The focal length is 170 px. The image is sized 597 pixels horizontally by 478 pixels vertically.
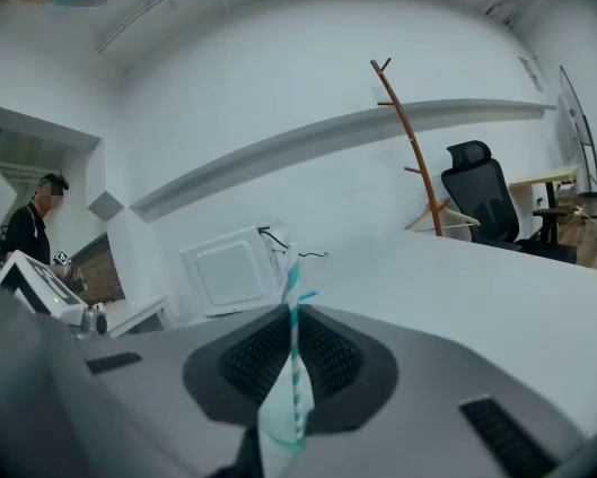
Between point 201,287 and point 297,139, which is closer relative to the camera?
point 201,287

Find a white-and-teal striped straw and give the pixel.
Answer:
[292,329]

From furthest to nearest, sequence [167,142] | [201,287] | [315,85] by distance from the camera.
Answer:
1. [167,142]
2. [315,85]
3. [201,287]

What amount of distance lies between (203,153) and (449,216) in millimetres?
1558

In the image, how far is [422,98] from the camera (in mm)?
764

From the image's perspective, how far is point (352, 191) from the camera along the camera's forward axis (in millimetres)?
1024

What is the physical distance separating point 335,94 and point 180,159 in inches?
42.19

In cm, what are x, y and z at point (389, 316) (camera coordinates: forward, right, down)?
(32.4, 19.1, 16.6)

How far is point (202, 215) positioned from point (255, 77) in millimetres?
1005

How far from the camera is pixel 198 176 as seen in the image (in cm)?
101.2

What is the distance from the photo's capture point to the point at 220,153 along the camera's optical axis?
34.76 inches

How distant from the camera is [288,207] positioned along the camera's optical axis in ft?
3.46

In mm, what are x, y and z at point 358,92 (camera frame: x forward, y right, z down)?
(790, 374, -877)

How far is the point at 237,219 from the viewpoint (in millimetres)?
1079

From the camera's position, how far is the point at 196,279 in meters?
0.50

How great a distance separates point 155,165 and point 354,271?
1.41m

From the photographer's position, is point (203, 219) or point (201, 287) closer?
point (201, 287)

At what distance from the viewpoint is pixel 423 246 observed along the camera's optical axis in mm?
593
